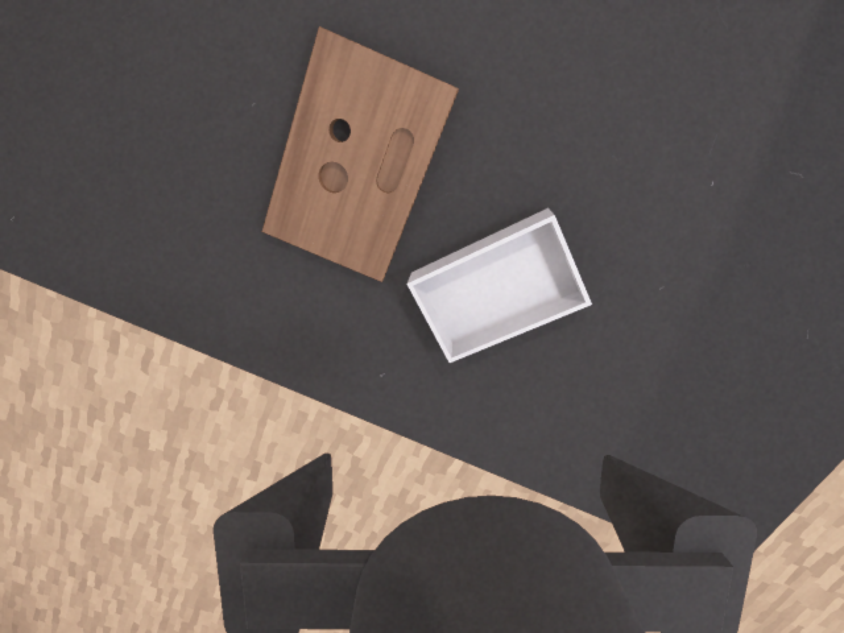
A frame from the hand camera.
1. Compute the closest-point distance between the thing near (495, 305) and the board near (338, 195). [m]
0.016
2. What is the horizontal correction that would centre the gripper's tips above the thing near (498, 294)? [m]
0.025
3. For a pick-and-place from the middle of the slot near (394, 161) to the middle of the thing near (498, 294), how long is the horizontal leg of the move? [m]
0.105
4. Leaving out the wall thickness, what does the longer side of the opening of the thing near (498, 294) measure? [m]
0.096
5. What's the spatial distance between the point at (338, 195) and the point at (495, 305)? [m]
0.130
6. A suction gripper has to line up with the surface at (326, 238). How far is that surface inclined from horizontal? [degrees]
0
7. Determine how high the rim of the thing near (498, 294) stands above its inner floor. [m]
0.024
